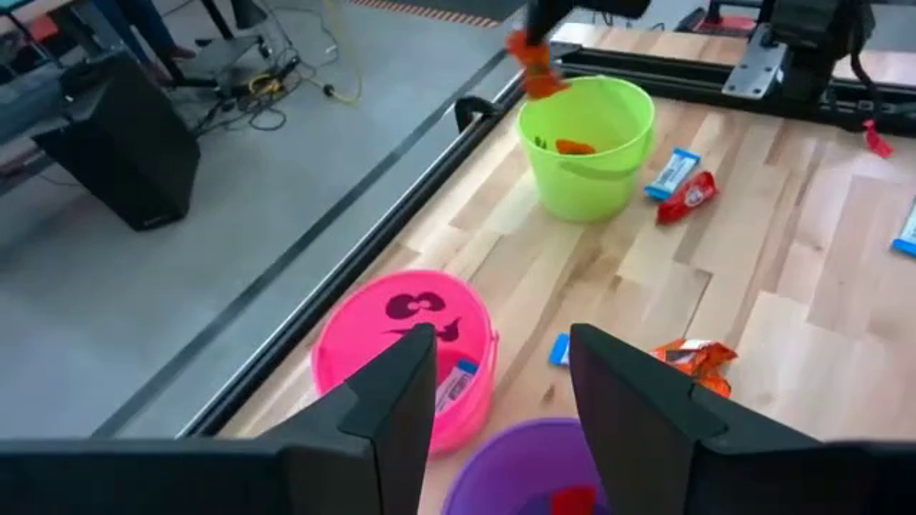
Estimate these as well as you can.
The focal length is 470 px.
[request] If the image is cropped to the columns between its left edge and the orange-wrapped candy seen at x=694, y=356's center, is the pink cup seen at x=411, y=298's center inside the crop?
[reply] yes
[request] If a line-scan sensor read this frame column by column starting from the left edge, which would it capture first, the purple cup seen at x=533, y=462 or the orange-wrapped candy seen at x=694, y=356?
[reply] the purple cup
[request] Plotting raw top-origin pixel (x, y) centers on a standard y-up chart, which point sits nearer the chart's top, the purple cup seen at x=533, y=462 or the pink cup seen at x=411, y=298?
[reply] the purple cup
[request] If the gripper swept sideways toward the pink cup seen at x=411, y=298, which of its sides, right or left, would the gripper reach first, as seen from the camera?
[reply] right
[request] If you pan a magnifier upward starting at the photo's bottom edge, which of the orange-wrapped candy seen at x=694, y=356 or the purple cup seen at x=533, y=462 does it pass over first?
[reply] the purple cup
